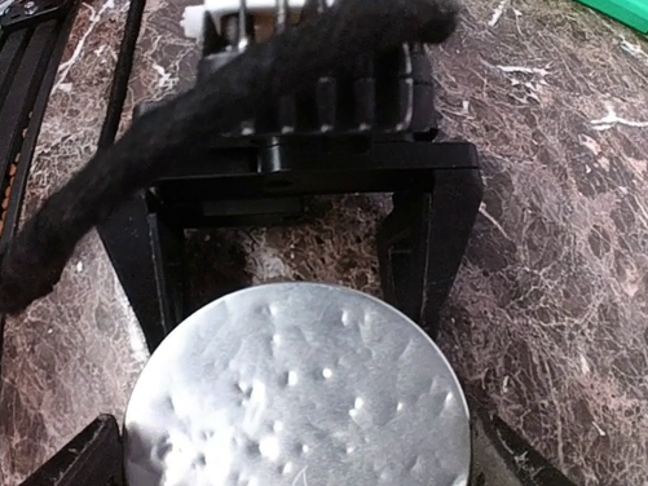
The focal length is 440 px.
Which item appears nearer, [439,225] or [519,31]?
[439,225]

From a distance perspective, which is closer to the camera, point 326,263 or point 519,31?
point 326,263

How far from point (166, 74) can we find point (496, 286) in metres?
0.225

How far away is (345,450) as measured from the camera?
92mm

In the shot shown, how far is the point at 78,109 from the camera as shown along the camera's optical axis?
23.8cm

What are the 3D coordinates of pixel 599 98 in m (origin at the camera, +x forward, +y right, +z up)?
(0.253, 0.191, 0.095)

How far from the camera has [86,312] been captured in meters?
0.175

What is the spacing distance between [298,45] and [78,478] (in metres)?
0.086

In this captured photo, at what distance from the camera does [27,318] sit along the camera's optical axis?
0.171 m

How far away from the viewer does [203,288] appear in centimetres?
18.3

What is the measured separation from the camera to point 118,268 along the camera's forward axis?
0.410 ft

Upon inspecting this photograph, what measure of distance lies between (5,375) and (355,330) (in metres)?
0.162

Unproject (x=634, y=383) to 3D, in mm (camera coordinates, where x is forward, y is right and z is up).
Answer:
(162, 142, -65)

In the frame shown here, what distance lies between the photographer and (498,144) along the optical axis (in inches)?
8.98

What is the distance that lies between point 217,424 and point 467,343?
4.54 inches

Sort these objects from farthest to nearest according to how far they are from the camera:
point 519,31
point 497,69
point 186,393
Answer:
point 519,31
point 497,69
point 186,393

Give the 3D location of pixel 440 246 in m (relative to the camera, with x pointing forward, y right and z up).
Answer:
(0.138, 0.037, -0.001)

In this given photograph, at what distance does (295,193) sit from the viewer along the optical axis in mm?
163

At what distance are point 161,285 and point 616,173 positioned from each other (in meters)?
0.246

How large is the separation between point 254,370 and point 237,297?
0.063 feet

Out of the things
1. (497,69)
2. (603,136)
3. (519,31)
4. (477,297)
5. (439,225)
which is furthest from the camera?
(519,31)

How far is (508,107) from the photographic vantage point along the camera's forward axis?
0.243 metres

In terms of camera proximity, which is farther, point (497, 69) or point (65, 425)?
point (497, 69)
